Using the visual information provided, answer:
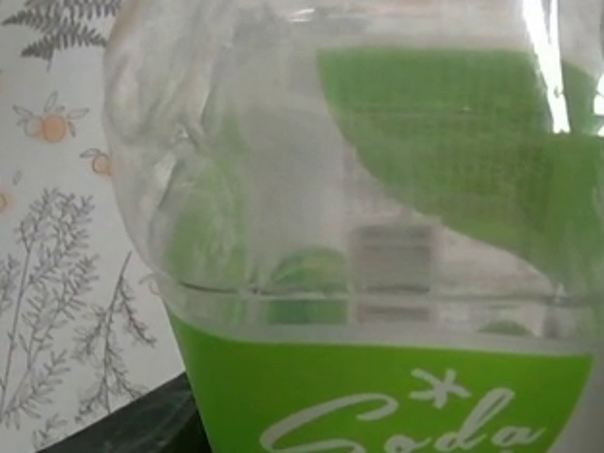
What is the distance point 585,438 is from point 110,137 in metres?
0.315

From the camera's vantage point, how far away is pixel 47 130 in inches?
14.75

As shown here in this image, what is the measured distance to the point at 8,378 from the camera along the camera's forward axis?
35.9cm

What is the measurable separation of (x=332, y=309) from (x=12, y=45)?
355 millimetres

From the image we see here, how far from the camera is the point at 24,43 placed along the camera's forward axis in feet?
1.261

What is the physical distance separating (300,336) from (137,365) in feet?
0.951

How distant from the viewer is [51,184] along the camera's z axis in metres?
0.370

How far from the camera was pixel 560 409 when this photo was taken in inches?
2.87

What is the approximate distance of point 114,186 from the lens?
0.363m

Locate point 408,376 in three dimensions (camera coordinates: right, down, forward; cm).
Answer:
(1.0, 1.4, 7.1)

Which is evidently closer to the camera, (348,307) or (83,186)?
(348,307)

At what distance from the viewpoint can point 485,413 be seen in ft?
0.238

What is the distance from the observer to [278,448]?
8.1 cm

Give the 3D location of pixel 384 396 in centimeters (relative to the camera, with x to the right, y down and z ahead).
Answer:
(0.8, 1.6, 7.3)

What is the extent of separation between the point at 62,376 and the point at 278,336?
306 millimetres

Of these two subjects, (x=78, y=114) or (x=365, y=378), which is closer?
(x=365, y=378)

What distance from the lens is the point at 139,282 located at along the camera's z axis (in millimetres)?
354

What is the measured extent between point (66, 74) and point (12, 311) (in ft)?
0.373

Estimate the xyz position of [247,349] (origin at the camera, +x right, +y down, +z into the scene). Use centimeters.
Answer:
(-0.5, 1.2, 7.4)

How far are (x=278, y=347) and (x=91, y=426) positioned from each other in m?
0.034

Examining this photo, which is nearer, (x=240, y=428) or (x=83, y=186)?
(x=240, y=428)
